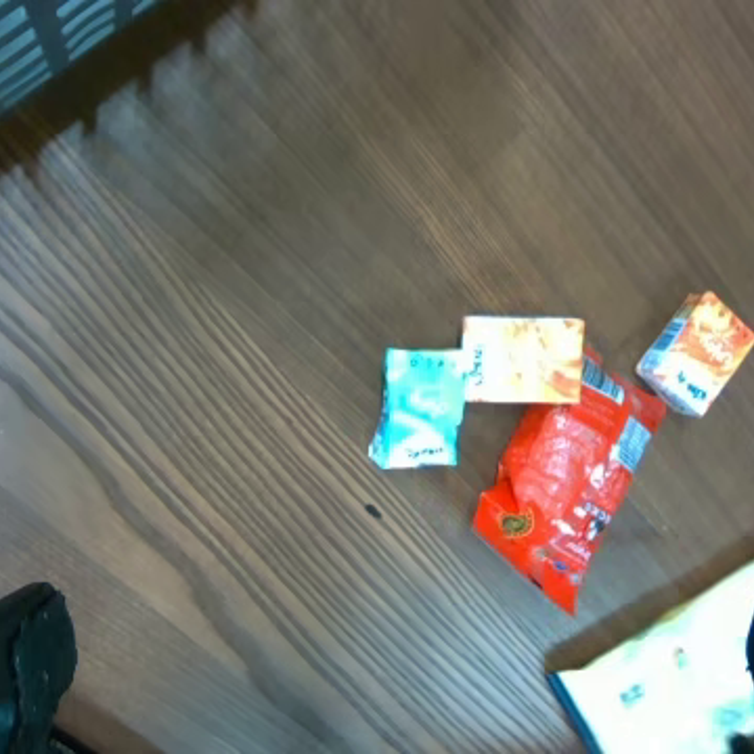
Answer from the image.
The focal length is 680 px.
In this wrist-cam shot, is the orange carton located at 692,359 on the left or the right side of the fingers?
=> right
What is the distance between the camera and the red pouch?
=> 43.1 centimeters
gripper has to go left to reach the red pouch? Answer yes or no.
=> no
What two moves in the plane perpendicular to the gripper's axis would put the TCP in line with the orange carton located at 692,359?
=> right 19.3 centimeters; down 12.1 centimeters
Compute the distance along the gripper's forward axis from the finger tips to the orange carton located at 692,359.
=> 35.5 centimeters
